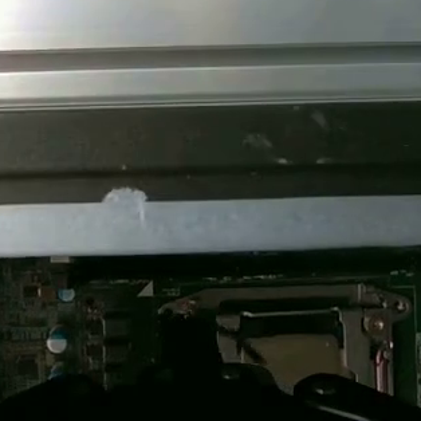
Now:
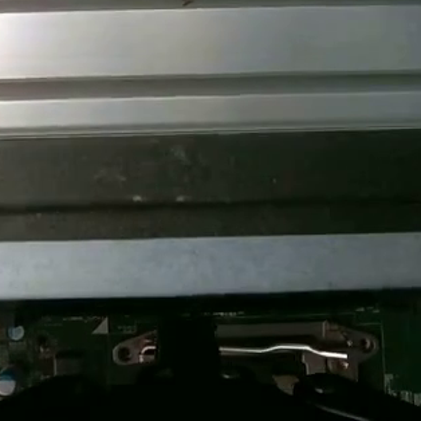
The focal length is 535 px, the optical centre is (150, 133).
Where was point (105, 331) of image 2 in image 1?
[150, 294]
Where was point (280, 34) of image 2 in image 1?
[317, 5]
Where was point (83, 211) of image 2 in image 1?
[230, 173]
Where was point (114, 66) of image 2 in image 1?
[153, 37]
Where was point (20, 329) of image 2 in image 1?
[71, 291]
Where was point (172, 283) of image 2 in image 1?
[309, 238]
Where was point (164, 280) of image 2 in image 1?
[302, 236]
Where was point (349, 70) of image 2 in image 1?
[384, 41]
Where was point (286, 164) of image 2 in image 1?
[414, 130]
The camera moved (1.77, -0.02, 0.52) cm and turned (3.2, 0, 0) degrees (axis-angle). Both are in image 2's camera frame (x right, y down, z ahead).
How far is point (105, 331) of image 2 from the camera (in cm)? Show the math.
Same point in image 1: (150, 294)
Lens distortion: small
Corrected for the turn = (150, 294) rotated by (-3.2, 0, 0) degrees = (150, 327)
Parallax in x = 150 − 105 = 45 px
Pixels from centre = 150 − 150 = 0 px
Depth = (focal length × move right − pixels from centre × move ahead) ÷ parallax = (535 × 1.77 − 0 × 0.52) ÷ 45 = (946.95 − 0) ÷ 45 = 946.95 ÷ 45 = 21.0 cm
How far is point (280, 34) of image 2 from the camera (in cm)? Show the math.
Same point in image 1: (317, 5)
Lens distortion: small
Corrected for the turn = (317, 5) rotated by (-3.2, 0, 0) degrees = (315, 36)
Parallax in x = 315 − 280 = 35 px
Pixels from centre = 315 − 150 = 165 px
Depth = (focal length × move right − pixels from centre × move ahead) ÷ parallax = (535 × 1.77 − 165 × 0.52) ÷ 35 = (946.95 − 85.8) ÷ 35 = 861.15 ÷ 35 = 24.6 cm
